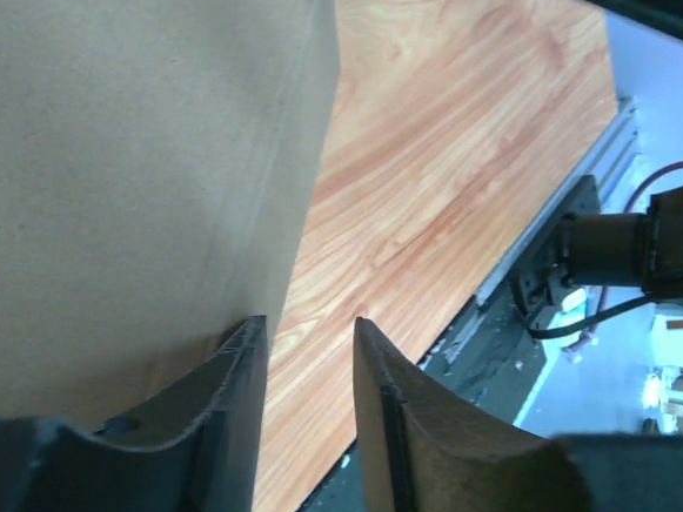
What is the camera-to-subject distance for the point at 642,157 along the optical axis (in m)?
0.687

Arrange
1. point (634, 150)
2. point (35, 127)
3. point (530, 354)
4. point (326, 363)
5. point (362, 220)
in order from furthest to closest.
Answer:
point (634, 150), point (530, 354), point (362, 220), point (326, 363), point (35, 127)

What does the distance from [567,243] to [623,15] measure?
36.8cm

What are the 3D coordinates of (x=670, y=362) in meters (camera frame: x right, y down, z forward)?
(0.483, 0.157, 0.765)

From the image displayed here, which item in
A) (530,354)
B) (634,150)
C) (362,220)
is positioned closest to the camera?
(362,220)

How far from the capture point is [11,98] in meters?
0.102

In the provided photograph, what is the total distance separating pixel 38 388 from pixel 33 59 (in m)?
0.071

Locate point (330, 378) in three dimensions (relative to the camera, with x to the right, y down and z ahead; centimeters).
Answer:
(-0.6, 6.2, 25.6)

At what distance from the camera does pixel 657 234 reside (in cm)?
39.4

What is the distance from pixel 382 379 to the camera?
0.317 ft

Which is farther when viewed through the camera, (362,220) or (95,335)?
(362,220)

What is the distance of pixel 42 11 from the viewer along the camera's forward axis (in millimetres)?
105

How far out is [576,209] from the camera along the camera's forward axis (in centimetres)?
48.2

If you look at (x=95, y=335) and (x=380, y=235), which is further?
(x=380, y=235)

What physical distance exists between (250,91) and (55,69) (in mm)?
52

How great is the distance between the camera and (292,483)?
237mm

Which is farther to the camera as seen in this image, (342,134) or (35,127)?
(342,134)

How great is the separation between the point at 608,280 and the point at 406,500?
16.57 inches

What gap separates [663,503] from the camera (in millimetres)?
31

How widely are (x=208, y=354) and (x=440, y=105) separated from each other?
0.808 feet

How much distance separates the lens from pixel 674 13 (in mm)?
98

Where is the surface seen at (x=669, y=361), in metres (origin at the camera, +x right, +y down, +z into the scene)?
(0.482, 0.156, 0.767)
